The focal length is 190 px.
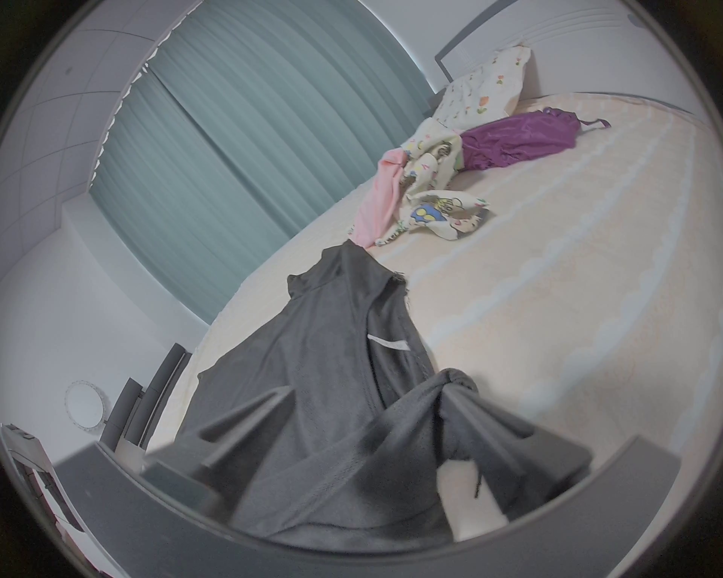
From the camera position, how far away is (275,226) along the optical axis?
156.0 centimetres

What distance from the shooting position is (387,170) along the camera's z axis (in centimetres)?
26.7

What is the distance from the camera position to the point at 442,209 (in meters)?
0.22

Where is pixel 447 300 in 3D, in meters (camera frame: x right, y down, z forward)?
(0.074, 0.010, 0.160)

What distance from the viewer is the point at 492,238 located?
0.17 meters

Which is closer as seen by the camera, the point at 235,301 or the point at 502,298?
the point at 502,298

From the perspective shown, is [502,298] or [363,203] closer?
[502,298]

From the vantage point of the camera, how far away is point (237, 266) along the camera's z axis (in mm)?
1751

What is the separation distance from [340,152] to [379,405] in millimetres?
1605

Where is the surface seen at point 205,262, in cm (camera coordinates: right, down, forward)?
(-160.6, -27.8, 168.6)

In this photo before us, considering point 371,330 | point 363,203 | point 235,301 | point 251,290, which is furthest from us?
point 235,301

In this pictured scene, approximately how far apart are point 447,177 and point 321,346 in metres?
0.30

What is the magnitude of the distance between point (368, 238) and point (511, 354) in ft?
0.86

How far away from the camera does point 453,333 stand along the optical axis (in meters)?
0.14

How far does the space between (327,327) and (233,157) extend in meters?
1.75

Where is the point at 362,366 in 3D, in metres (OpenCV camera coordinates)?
(0.001, 0.065, 0.158)

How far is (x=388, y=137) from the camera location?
4.071ft

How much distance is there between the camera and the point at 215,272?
1757mm

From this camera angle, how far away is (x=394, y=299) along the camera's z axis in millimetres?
194

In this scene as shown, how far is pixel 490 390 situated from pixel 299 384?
0.563 feet

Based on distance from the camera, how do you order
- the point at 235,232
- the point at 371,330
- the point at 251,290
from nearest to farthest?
the point at 371,330 < the point at 251,290 < the point at 235,232

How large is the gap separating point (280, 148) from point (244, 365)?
1.55 metres

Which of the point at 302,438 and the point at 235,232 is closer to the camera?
the point at 302,438
